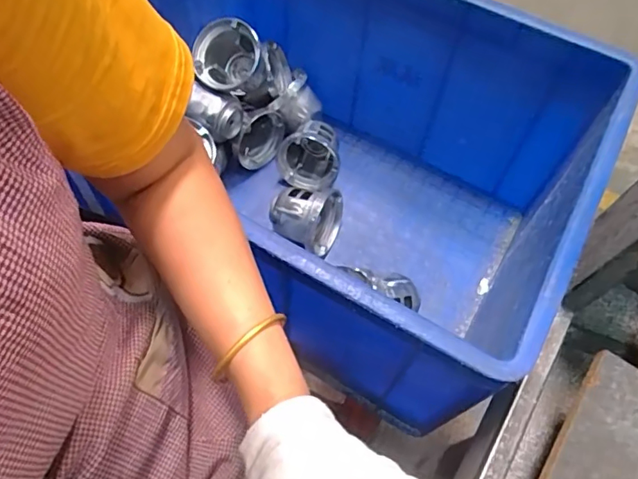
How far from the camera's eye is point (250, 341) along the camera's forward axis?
0.32 metres

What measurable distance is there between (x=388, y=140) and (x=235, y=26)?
0.29 m

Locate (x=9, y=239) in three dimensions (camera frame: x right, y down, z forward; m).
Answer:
(-0.121, 0.000, 0.201)

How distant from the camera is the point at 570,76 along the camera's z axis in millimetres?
592

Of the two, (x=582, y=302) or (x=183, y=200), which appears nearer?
(x=183, y=200)

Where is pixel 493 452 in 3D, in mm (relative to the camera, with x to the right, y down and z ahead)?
(141, 172, 416)

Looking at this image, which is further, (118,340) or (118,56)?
(118,340)

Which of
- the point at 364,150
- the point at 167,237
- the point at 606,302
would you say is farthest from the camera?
the point at 364,150

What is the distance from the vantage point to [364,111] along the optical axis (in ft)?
2.59

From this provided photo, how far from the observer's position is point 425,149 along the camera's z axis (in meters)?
0.80

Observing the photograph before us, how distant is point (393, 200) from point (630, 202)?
377 millimetres

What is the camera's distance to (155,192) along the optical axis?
1.096 feet

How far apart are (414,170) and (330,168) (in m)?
0.15

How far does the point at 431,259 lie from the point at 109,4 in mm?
569

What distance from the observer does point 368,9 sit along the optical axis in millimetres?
647

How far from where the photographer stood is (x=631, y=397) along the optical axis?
1.246 feet

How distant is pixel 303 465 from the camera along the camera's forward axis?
0.26 metres

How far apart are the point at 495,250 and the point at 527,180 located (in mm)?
110

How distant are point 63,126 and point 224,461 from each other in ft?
0.93

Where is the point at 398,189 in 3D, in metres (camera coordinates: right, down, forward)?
(0.124, -0.077, 0.795)

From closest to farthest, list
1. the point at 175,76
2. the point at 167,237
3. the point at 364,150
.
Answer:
the point at 175,76 < the point at 167,237 < the point at 364,150

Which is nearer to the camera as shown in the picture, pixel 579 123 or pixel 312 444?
pixel 312 444

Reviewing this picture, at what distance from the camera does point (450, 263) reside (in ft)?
2.40
